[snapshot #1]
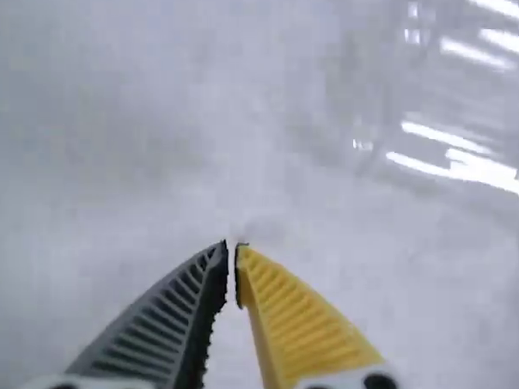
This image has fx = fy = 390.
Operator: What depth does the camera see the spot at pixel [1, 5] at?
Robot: 6.1 in
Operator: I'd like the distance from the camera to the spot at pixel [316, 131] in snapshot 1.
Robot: 6.6 in
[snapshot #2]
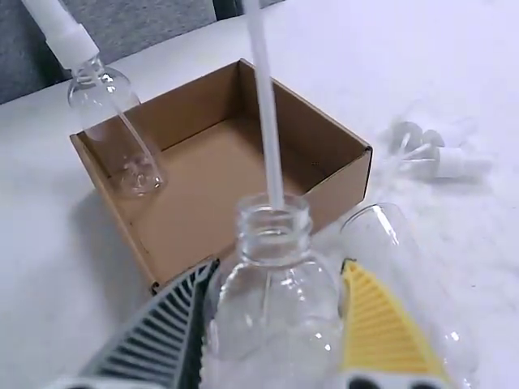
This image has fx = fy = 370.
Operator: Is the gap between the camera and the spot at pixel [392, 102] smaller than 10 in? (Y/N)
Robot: N
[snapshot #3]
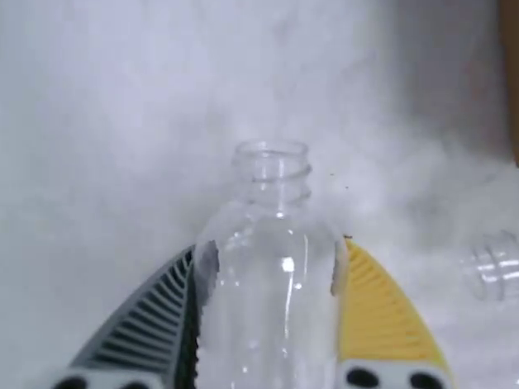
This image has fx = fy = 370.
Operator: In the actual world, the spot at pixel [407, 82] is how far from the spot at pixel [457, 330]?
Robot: 3.4 in
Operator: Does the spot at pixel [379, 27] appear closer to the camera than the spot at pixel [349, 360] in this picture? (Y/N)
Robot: N
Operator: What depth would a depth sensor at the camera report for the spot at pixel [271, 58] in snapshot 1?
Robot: 6.3 in
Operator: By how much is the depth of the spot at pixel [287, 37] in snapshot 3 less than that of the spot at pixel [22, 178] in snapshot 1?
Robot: 1.8 in
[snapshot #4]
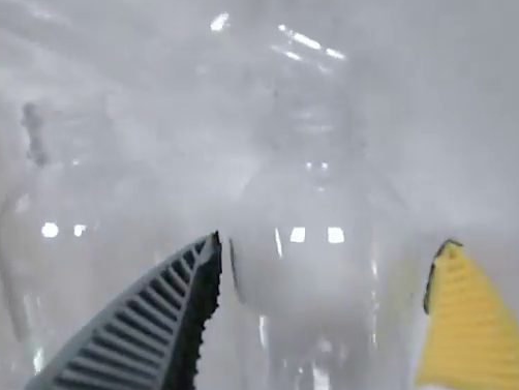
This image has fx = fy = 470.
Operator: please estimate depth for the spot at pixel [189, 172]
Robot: 5.6 in
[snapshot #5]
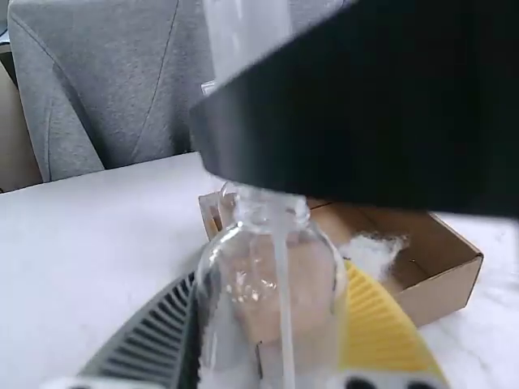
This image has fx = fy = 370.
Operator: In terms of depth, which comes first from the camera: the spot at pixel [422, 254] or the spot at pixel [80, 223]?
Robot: The spot at pixel [422, 254]
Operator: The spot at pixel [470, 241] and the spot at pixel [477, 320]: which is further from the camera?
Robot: The spot at pixel [470, 241]
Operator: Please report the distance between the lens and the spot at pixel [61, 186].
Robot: 17.8 in
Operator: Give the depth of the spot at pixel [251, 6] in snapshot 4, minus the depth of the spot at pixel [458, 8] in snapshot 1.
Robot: -1.3 in
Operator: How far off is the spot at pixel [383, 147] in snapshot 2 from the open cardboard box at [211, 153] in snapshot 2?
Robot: 5.8 in
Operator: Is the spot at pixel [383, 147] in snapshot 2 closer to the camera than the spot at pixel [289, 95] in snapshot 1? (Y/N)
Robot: N
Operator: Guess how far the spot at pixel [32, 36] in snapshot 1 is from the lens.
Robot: 6.2 in
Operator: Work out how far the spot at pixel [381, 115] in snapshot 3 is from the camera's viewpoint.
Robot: 4.9 in
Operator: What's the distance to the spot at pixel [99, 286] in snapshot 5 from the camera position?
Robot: 12.4 in
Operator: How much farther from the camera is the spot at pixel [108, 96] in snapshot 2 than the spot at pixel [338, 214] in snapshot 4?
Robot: 4.0 in
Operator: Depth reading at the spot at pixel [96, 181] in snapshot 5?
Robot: 18.0 in
